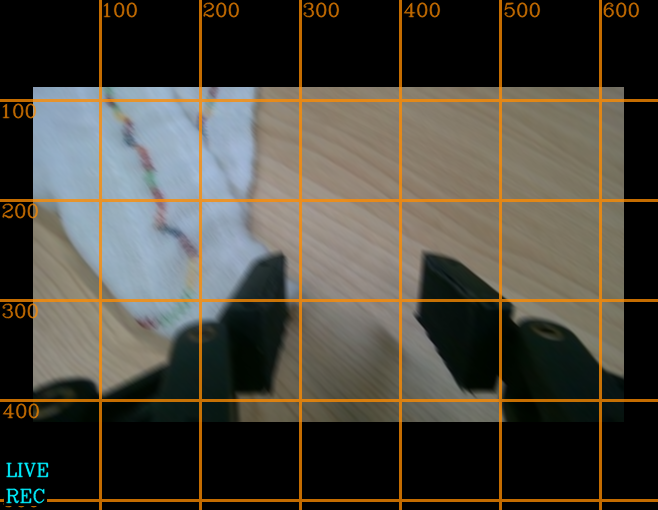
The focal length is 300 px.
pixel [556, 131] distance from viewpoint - 20.4 centimeters
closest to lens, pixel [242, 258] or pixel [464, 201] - pixel [242, 258]
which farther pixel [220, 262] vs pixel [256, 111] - pixel [256, 111]
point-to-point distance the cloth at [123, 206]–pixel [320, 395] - 9.8 centimeters
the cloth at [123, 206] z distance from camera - 10.9 centimeters
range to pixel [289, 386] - 10.8 centimeters
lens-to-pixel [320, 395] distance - 10.8 centimeters
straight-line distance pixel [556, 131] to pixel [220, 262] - 23.4 centimeters
